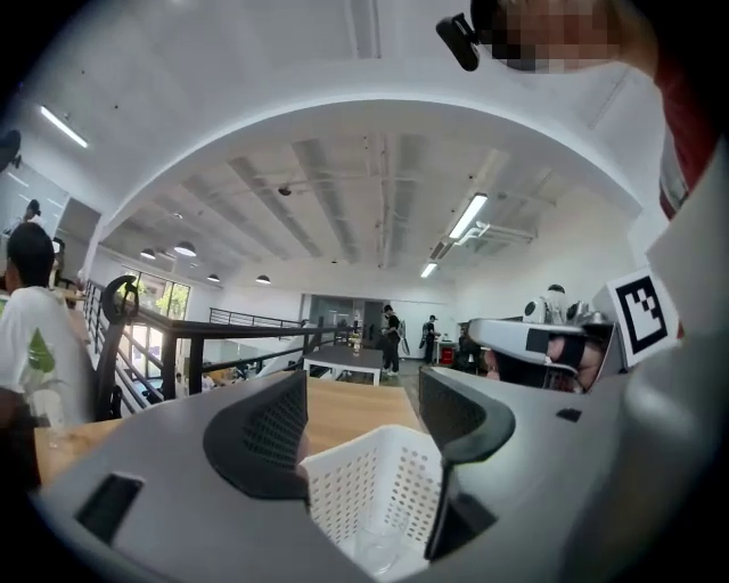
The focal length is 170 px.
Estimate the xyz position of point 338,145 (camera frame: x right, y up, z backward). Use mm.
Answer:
(-366, 2201, -2170)

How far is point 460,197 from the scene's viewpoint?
2.749m

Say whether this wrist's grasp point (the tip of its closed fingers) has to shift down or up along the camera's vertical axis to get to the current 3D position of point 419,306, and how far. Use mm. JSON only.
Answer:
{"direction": "down", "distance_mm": 627}

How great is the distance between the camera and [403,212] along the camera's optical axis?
3.518 meters

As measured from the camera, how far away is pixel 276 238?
5583mm

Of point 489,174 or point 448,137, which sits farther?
point 489,174

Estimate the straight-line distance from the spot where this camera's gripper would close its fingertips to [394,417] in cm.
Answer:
71.3

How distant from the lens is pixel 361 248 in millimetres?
5759

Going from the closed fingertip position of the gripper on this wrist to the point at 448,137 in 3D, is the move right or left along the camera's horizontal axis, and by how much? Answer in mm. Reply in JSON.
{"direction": "right", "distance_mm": 477}

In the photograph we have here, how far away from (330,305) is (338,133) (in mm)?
6247

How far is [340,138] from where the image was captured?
80.83 inches

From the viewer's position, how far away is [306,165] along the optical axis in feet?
8.242

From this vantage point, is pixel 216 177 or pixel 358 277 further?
pixel 358 277

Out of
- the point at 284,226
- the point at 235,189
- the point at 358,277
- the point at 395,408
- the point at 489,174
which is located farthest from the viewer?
the point at 358,277

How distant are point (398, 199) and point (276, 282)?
5.637 metres

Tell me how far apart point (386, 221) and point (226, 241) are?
573.4cm

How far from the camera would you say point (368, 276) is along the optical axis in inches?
262.71

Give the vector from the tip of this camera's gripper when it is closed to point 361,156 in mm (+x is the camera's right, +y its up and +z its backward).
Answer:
(-26, 2169, -2243)

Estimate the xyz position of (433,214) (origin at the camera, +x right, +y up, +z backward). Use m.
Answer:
(1.532, 1.614, -3.416)

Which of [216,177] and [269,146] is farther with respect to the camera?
[216,177]

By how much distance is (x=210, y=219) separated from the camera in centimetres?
394.5

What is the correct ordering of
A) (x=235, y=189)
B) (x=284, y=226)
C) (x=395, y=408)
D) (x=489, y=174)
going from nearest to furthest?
(x=395, y=408) → (x=489, y=174) → (x=235, y=189) → (x=284, y=226)

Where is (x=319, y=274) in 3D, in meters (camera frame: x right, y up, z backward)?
(-1.731, 0.552, -6.742)

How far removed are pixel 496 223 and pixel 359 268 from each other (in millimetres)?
4822

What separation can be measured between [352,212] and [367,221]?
0.495 m

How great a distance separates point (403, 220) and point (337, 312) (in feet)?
14.044

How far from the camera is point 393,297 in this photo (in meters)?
6.421
